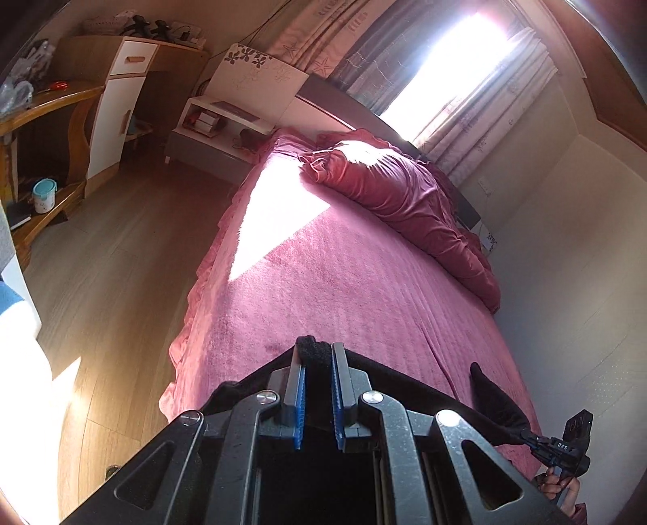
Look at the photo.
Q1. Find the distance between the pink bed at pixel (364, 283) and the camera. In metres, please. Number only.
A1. 0.594

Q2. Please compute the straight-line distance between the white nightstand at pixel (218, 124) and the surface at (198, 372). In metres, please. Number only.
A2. 1.500

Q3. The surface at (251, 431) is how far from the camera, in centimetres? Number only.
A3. 6.1

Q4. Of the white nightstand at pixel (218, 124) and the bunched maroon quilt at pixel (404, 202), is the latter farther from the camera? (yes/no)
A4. No

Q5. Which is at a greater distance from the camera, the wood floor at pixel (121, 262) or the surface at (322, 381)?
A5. wood floor at pixel (121, 262)

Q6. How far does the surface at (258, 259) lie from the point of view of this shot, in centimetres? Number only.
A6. 45.1

